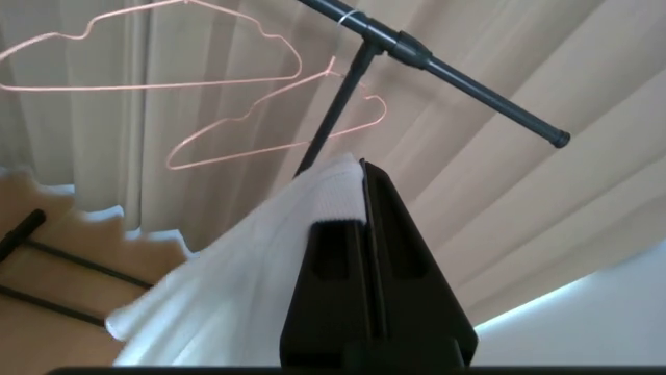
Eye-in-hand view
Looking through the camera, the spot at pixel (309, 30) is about 701mm away.
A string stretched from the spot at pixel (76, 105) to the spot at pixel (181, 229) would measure 572mm.
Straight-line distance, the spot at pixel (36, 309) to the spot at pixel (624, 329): 1719mm.
